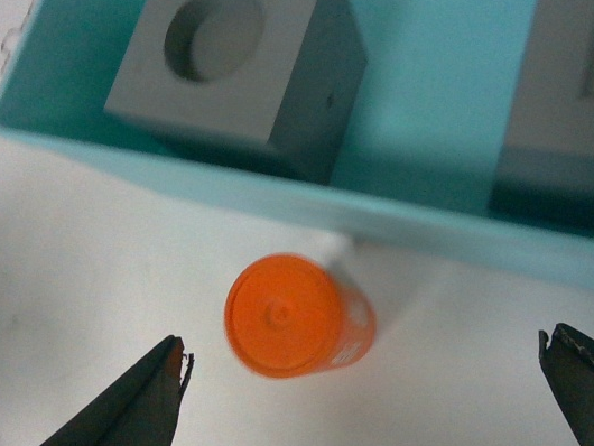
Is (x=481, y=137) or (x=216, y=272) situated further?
(x=216, y=272)

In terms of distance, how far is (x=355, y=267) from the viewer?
24.5 centimetres

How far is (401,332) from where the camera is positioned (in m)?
0.228

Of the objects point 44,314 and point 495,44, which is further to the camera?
point 44,314

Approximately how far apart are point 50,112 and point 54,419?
18.8cm

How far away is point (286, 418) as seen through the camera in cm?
23.5

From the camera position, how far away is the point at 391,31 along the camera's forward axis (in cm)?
27.5

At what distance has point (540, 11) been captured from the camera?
0.164 m

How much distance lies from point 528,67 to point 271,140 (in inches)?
3.94

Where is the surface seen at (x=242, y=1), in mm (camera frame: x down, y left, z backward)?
(-103, 25, -212)

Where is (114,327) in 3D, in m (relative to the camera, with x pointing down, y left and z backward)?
(0.066, 0.115, -0.281)

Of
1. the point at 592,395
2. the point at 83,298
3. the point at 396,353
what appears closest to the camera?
the point at 592,395

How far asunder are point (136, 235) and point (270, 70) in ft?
0.510

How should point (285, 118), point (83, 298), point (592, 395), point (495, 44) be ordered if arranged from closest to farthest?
point (592, 395), point (285, 118), point (495, 44), point (83, 298)

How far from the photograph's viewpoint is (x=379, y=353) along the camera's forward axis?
229 millimetres

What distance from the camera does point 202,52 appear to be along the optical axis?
0.725 ft

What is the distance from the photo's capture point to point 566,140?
148 millimetres

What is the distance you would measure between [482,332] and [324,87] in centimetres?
14.4

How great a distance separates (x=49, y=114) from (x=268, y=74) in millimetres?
117

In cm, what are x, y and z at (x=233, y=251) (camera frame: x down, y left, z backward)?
(1.7, 3.8, -26.9)

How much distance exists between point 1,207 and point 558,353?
375 millimetres

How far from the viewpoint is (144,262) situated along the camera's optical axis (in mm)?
286

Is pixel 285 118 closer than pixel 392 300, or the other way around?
pixel 285 118
